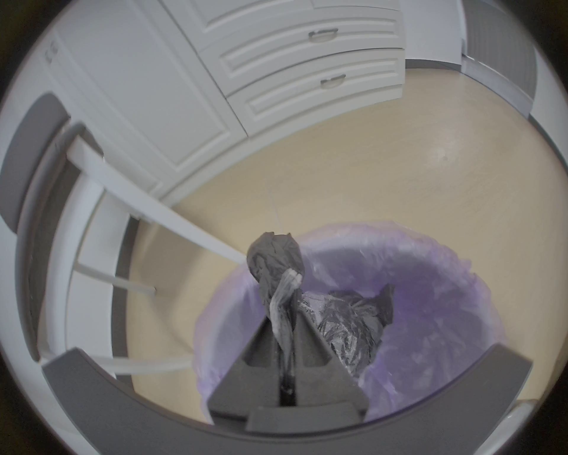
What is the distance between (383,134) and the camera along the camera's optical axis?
0.443 metres

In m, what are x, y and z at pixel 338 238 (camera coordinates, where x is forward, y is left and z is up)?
(0.107, -0.039, -0.008)

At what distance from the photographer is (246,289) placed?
4.38 inches

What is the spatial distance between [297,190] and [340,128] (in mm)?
345

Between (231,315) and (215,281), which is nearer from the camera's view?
(231,315)

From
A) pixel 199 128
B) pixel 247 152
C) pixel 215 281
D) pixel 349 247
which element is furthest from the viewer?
pixel 247 152

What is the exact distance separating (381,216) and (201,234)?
39.5 centimetres

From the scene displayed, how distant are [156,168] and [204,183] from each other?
9.29 inches

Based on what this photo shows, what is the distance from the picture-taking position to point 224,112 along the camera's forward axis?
456 millimetres

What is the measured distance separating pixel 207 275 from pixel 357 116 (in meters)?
0.841

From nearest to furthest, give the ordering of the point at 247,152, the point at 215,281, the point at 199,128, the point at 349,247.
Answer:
the point at 349,247 → the point at 215,281 → the point at 199,128 → the point at 247,152

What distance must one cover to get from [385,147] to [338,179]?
0.217 m

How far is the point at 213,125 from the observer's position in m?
0.485

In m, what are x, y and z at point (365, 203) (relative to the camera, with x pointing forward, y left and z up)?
(0.362, -0.208, 0.061)

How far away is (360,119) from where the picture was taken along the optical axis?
51.8 centimetres

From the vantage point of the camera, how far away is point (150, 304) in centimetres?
48.3

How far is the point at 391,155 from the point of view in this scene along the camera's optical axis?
394 millimetres

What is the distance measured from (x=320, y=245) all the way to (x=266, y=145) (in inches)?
25.97

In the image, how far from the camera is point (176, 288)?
1.521ft

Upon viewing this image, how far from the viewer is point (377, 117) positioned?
49.3 cm

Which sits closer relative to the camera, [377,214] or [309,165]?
[377,214]

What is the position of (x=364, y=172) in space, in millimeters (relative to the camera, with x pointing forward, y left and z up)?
(403, -236, 162)

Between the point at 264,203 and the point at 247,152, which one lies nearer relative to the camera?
the point at 264,203
